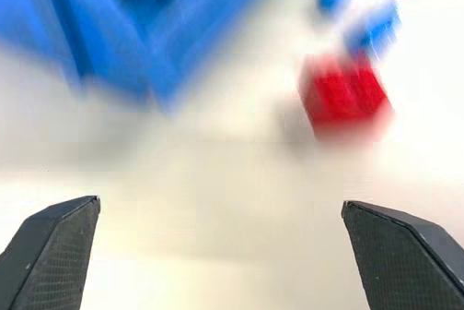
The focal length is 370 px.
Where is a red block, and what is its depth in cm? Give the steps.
Location: (342, 94)
Edge pixels: (302, 99), (379, 83)
Size in pixels = √((379 - 302)² + (99 - 83)²) = 79 px
Actual size ≈ 3.7 cm
Distance = focal length × actual size / size in pixels = 370 × 3.7 / 79 = 17.3 cm
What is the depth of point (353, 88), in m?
0.173
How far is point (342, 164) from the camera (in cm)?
17.1
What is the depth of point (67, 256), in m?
0.076
